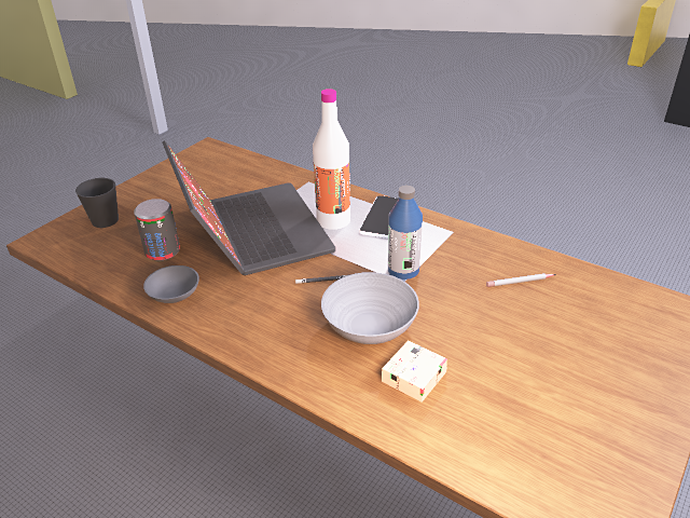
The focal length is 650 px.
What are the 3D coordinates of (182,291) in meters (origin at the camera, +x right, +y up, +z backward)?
(-0.315, -0.064, -1.262)

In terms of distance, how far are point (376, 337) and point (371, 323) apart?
0.102m

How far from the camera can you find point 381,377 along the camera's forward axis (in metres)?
1.078

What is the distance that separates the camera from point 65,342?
2043mm

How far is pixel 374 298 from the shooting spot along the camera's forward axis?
1.214 meters

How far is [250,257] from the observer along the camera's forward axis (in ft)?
4.372

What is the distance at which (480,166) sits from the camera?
2893 millimetres

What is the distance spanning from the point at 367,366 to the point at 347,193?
440 millimetres

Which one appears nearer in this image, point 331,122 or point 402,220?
point 402,220

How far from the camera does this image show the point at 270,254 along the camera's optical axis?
133.9 centimetres

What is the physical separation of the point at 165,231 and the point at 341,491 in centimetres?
77.4

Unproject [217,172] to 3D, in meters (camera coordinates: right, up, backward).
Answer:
(-0.325, 0.221, -1.650)

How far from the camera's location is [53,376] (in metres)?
1.929

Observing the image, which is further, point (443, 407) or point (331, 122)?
point (331, 122)

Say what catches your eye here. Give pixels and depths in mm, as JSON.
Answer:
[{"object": "cup", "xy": [99, 205], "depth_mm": 1413}, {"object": "laptop", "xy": [256, 223], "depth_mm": 1430}, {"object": "bottle", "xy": [331, 167], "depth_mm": 1338}]

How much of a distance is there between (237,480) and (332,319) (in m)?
0.695

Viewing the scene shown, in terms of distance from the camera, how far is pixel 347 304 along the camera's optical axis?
1.203 m
